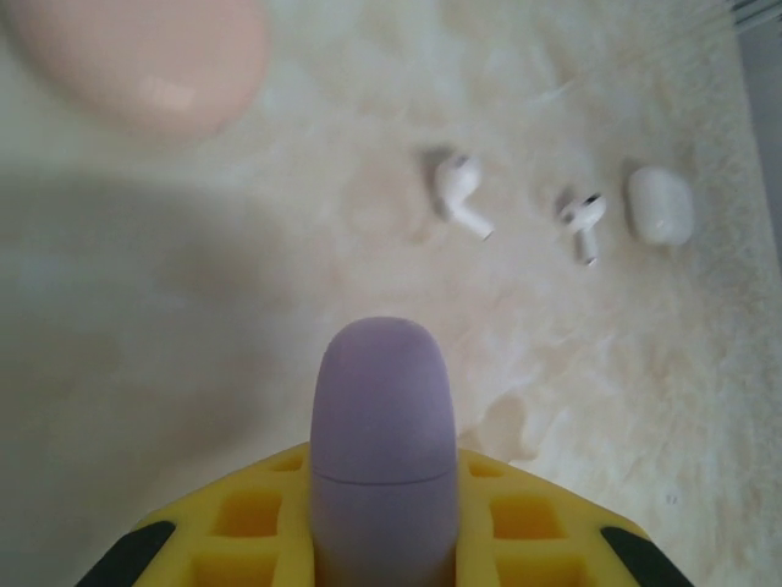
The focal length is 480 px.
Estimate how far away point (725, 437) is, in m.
0.339
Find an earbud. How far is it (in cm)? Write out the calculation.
Pixel: (457, 176)
Edges: (453, 155), (469, 229)
Size in the image = √((469 − 453)² + (229 − 155)²) = 76 px
Actual size ≈ 2.6 cm
Distance = focal length × actual size ÷ size in the image = 480 × 2.6 ÷ 76 = 16.4 cm
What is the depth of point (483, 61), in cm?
20.2
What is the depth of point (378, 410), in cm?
6.0
